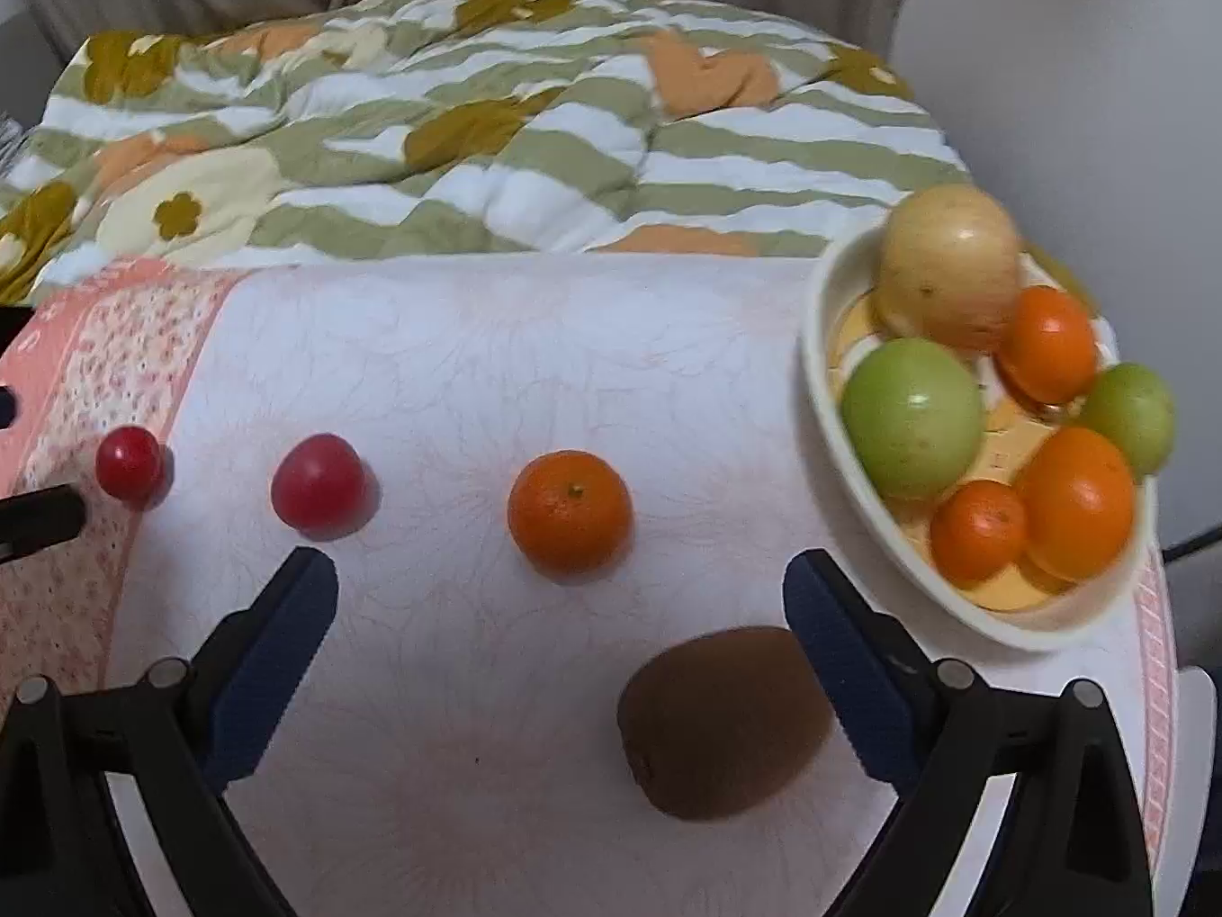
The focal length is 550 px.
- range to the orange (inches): 6.0
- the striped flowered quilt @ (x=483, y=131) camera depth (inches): 22.3
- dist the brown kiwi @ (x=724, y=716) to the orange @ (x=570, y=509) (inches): 2.7
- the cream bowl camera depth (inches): 7.1
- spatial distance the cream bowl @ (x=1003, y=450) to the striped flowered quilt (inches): 22.6
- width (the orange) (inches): 1.4
